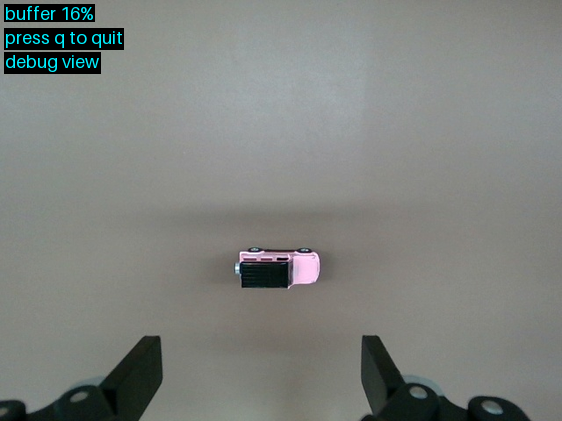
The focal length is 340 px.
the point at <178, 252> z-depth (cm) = 54.1
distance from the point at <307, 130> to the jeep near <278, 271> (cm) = 21.3
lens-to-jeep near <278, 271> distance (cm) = 50.4
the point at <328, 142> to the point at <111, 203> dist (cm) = 34.4
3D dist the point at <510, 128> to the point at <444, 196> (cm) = 13.6
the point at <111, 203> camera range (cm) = 52.3
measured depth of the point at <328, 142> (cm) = 50.5
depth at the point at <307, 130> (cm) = 50.1
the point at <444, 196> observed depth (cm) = 52.3
